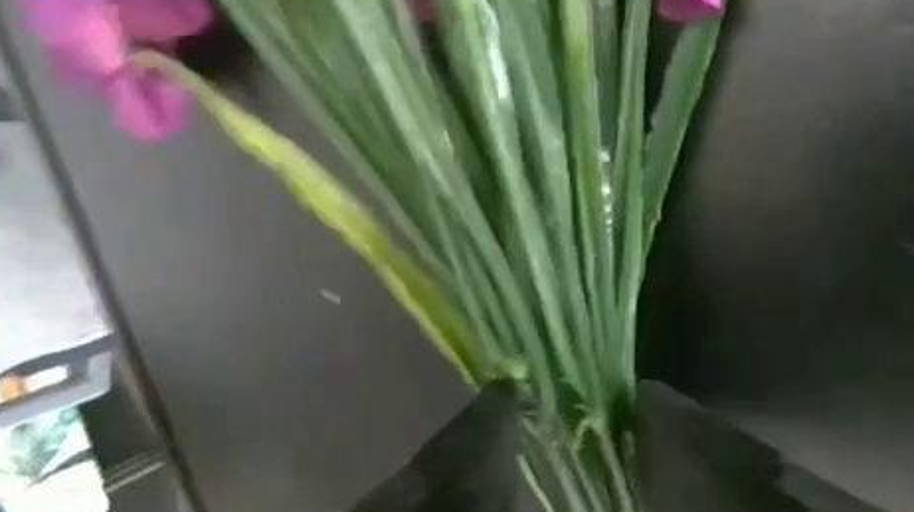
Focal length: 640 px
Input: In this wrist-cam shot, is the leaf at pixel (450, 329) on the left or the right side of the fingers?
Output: Left, that's it.
